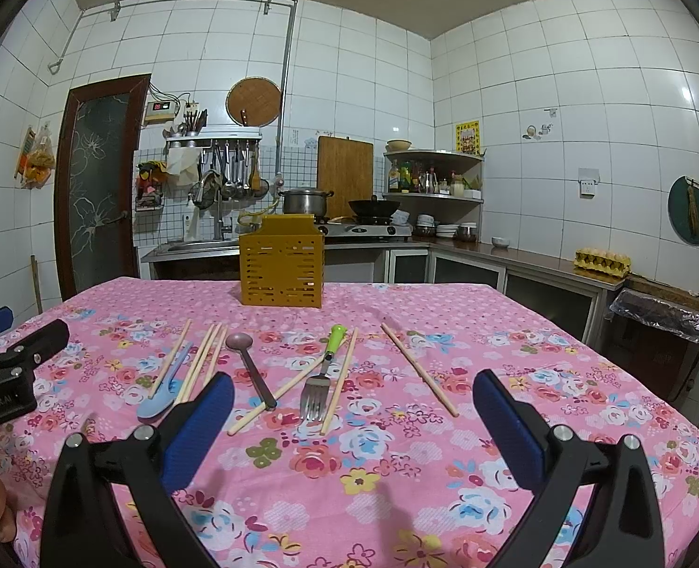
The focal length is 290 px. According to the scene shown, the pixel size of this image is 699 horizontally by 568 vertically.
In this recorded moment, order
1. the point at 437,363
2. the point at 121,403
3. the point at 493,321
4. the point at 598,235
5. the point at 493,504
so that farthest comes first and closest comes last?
the point at 598,235, the point at 493,321, the point at 437,363, the point at 121,403, the point at 493,504

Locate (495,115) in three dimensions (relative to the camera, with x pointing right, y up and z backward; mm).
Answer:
(1058, 1233, -1649)

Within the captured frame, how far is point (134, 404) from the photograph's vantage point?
0.667 feet

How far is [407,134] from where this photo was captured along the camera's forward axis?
2.109 metres

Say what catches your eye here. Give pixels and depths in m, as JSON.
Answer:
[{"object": "green-handled fork", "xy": [323, 378], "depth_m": 0.280}, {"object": "pot", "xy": [304, 202], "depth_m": 1.488}, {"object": "light blue spoon", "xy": [161, 397], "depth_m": 0.222}, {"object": "wok", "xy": [375, 208], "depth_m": 1.655}, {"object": "yellow slotted utensil holder", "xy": [282, 262], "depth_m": 0.501}, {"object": "brown spoon", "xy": [253, 366], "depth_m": 0.290}]

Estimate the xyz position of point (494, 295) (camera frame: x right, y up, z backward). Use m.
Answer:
(0.335, -0.025, -0.613)

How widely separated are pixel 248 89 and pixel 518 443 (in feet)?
6.659

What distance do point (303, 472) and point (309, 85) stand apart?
84.00 inches

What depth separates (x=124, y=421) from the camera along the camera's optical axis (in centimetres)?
17.6

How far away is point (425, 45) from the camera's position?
1.974 m

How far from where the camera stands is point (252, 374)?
0.276m

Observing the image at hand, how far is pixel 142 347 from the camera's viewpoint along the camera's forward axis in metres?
0.313

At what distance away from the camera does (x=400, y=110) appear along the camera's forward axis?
79.75 inches

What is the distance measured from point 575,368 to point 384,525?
0.310 metres

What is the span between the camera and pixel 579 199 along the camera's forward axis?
1.244m

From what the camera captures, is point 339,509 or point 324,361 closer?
point 339,509

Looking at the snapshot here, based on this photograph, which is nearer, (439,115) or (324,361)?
(324,361)

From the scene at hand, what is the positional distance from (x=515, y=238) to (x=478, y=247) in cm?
38.8
